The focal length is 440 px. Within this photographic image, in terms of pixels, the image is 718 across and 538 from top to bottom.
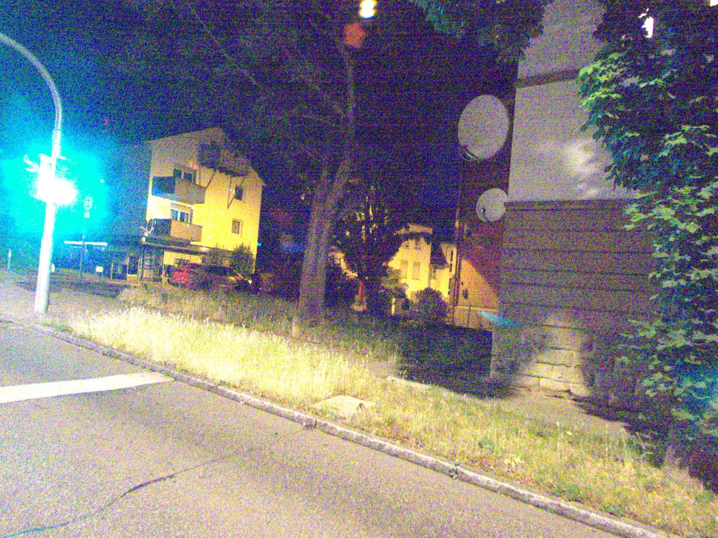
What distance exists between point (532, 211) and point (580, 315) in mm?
1738

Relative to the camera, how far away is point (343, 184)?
38.1ft

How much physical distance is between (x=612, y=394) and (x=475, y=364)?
8.74 ft

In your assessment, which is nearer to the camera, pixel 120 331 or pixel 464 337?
pixel 120 331

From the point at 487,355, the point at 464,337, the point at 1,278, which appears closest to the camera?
the point at 487,355

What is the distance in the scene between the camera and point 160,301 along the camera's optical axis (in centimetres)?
1218

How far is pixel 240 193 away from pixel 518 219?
115 ft

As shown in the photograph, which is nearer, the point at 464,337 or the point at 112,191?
the point at 464,337

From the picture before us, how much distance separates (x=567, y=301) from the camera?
6922 mm

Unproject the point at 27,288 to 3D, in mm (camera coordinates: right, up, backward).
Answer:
(-9796, -567, -12718)

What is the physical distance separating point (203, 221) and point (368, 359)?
2776 centimetres

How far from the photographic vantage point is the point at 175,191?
28985 millimetres

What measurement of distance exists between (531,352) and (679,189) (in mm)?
3477

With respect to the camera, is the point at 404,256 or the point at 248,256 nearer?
the point at 248,256

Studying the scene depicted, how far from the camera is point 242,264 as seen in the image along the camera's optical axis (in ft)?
106

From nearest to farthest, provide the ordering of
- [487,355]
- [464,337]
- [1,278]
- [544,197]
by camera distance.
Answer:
[544,197], [487,355], [464,337], [1,278]

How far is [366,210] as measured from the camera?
22.6 metres

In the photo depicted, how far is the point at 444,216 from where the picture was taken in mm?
49359

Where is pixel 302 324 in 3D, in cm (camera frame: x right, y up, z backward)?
(-132, -124, -1026)

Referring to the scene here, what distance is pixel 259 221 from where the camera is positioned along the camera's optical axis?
3828cm

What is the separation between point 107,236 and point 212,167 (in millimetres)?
8734

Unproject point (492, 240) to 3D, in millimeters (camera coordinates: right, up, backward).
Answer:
(6150, 1276, -20631)

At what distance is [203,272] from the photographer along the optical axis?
2162cm
